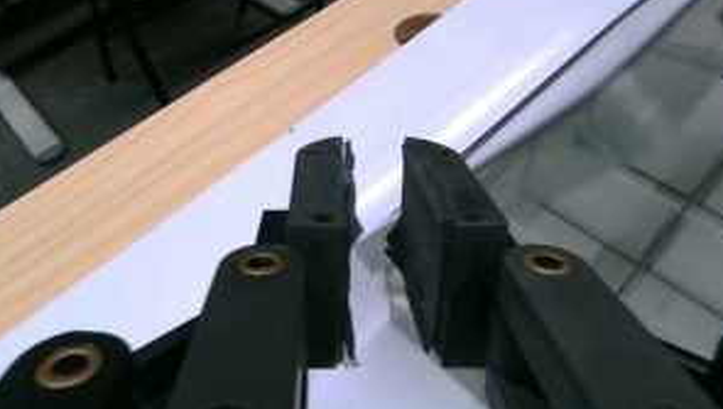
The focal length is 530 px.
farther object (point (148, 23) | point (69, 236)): Point (148, 23).
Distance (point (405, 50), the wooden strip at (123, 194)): 20 centimetres.
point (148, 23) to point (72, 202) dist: 149 centimetres.
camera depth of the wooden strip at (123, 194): 31 centimetres.
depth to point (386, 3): 42 centimetres.
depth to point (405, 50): 34 centimetres.
